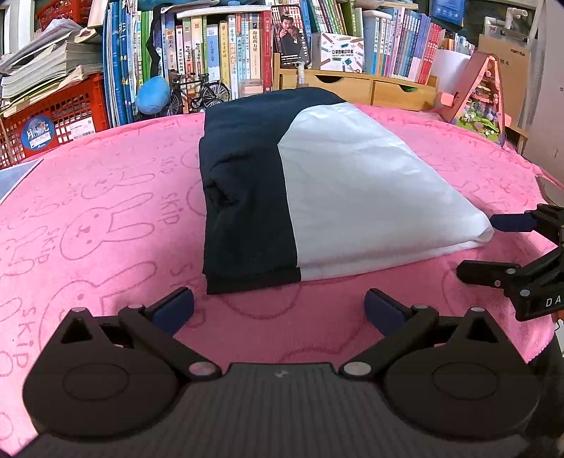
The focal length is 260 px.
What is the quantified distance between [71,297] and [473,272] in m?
0.293

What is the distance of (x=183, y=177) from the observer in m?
0.273

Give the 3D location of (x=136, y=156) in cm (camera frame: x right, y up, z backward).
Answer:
(-20.6, 10.2, -32.6)

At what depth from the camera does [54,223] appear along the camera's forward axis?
0.671 ft

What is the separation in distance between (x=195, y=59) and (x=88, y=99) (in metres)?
0.238

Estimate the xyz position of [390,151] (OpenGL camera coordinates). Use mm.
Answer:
(106, 76, -237)

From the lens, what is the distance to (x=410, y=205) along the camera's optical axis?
0.184m

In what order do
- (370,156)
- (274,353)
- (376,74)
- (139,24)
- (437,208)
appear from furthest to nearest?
1. (376,74)
2. (139,24)
3. (370,156)
4. (437,208)
5. (274,353)

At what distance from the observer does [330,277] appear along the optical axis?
165mm

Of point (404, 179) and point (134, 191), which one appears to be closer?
point (404, 179)

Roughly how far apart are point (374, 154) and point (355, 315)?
15.0 centimetres

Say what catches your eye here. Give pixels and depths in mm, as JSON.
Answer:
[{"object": "folded garment", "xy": [338, 197], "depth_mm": 185}, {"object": "pink towel", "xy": [106, 218], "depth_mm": 213}]

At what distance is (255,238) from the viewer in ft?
0.501

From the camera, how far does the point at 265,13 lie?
407mm

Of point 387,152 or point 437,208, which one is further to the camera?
point 387,152

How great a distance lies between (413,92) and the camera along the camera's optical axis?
1.932 ft

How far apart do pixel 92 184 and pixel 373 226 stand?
318mm

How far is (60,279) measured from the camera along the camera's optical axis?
15.1cm
